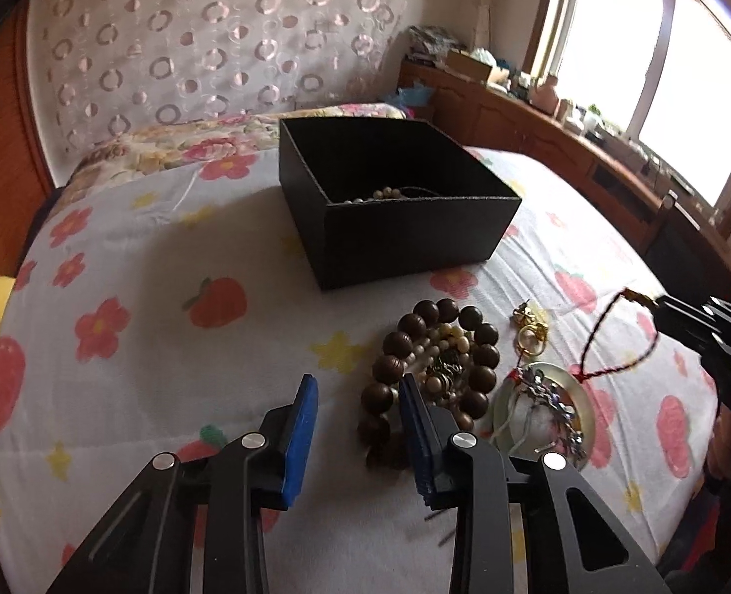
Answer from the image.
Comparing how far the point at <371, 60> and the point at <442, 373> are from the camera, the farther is the point at <371, 60>.
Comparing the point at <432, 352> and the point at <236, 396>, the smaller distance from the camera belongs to the point at <236, 396>.
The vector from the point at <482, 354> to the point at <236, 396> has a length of 11.6 centimeters.
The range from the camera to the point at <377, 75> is 171.4 centimeters.
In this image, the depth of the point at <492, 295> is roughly 18.8 centimeters.
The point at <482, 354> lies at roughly 13.8 centimeters from the camera.
